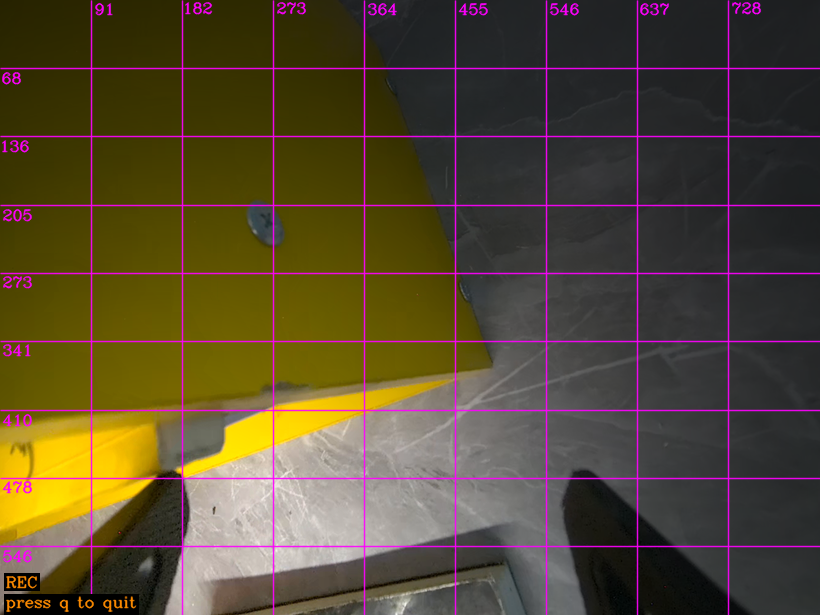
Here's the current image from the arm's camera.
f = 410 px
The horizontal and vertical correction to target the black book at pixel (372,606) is 0.1 centimetres right and 13.5 centimetres down.
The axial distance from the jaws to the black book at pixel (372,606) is 4.1 centimetres.
